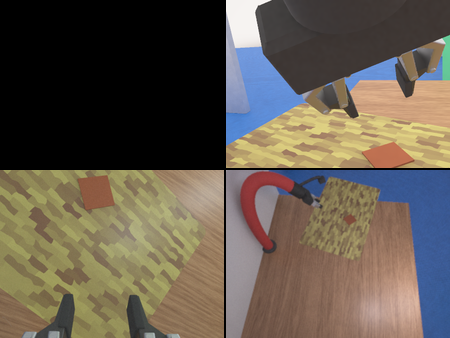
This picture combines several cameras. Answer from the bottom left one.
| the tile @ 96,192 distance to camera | 31.9 cm |
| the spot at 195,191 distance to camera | 41.4 cm |
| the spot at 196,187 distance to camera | 41.6 cm |
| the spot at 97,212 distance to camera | 32.1 cm |
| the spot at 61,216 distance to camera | 29.5 cm |
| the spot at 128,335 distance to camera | 33.1 cm |
